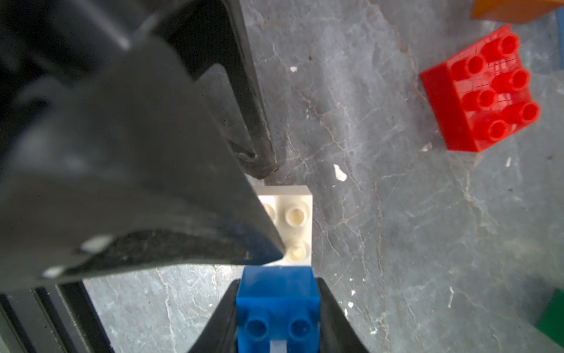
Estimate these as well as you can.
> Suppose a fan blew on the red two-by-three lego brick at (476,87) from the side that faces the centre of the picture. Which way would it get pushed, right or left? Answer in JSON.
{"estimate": "right"}
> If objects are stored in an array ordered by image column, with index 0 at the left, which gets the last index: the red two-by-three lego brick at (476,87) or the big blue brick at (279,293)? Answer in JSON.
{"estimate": "the red two-by-three lego brick"}
